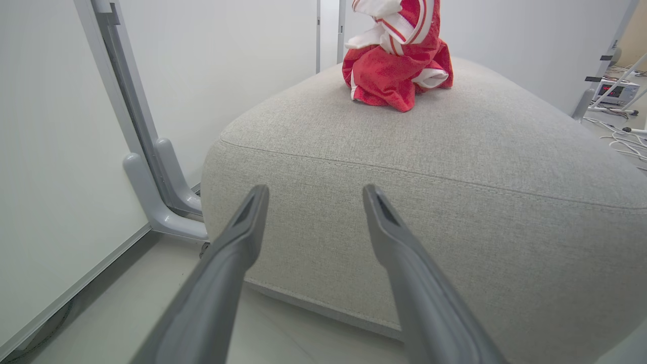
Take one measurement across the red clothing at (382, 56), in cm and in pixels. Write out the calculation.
True size ≈ 15.1 cm
Edge pixels: (345, 56), (449, 56)
Size in the image = 449 - 345 = 104 px
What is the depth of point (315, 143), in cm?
28.9
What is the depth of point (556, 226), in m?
0.210
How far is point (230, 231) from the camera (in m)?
0.081
